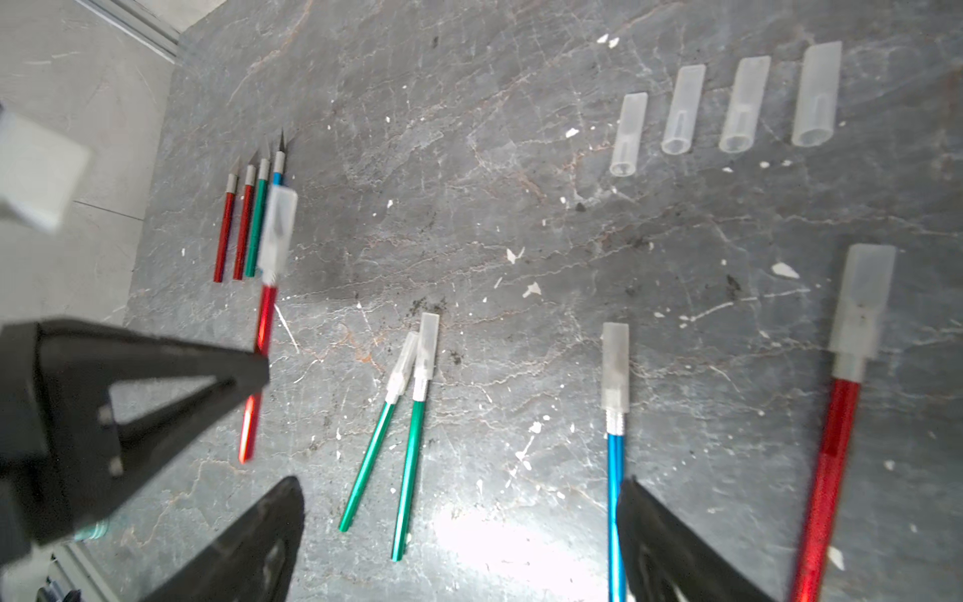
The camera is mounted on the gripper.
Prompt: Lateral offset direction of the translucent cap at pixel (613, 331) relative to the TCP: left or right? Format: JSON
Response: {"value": "right"}

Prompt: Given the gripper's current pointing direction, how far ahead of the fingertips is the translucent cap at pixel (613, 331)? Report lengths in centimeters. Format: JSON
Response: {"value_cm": 8.6}

